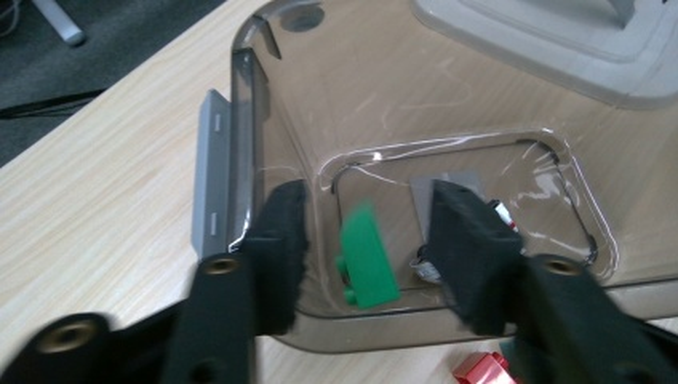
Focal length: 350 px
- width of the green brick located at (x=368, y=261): 3.3 centimetres
